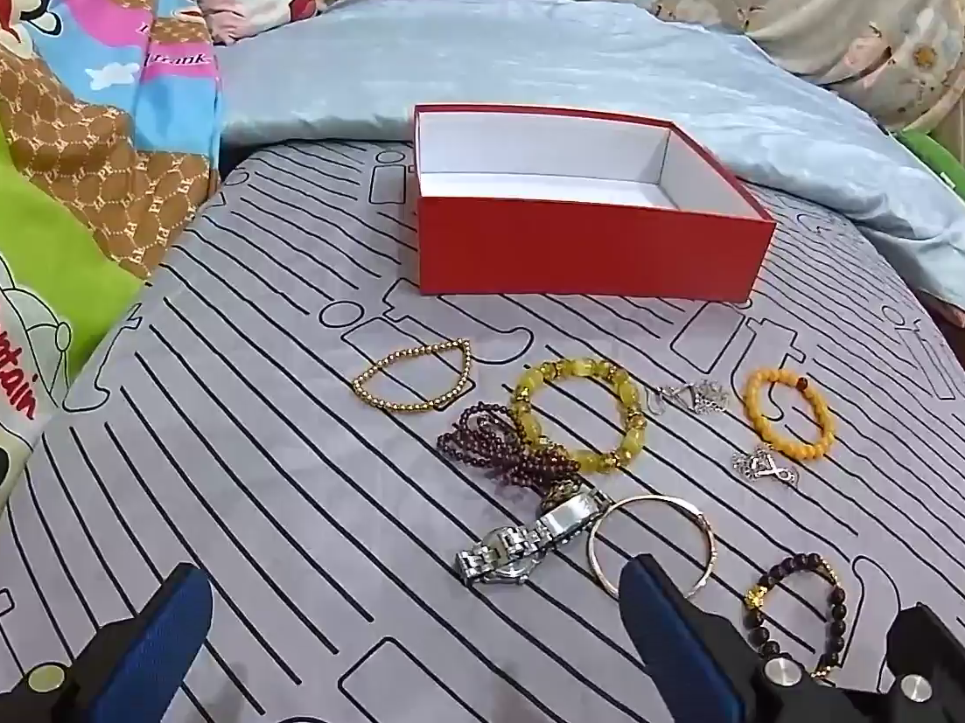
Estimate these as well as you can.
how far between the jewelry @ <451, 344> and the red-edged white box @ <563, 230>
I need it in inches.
3.6 inches
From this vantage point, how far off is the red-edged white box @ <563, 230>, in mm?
283 millimetres
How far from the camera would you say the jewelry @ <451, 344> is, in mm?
288 millimetres
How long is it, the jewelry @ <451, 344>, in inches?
2.4 inches
